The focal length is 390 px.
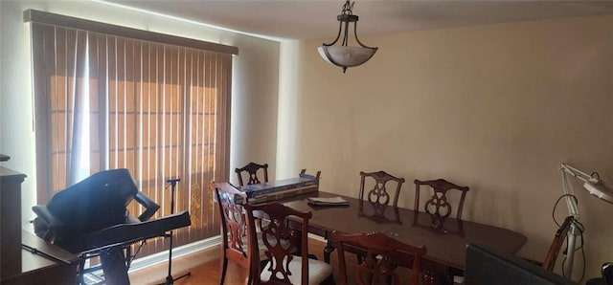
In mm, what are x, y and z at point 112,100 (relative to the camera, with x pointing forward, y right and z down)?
(3033, -1512, -325)

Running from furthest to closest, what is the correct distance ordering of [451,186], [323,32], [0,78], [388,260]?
[323,32] > [451,186] > [0,78] > [388,260]

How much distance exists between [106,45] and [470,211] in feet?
10.5

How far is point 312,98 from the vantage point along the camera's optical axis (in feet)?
14.0

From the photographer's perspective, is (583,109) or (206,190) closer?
(583,109)

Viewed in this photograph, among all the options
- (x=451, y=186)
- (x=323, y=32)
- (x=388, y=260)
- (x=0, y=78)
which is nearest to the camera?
(x=388, y=260)

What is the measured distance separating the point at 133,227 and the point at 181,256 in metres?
1.44

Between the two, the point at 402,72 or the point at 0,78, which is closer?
the point at 0,78

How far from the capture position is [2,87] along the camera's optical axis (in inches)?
99.0

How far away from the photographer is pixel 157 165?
3371mm

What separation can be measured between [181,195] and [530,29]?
126 inches

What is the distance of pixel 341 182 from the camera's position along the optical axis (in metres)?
4.08

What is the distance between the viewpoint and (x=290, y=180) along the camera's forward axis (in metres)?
3.48

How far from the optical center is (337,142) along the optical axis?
4.09m

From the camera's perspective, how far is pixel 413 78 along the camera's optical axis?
3.52m

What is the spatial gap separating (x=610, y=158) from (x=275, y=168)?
10.4 ft

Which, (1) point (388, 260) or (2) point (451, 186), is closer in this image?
(1) point (388, 260)

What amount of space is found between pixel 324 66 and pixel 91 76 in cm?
220

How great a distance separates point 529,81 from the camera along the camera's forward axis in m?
2.94

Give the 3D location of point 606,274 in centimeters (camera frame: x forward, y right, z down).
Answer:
(194, 150, 66)

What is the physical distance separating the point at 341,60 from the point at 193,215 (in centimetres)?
223

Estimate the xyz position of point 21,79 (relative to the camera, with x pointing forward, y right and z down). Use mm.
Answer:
(2600, -1904, -419)

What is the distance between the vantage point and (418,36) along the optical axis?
3471mm
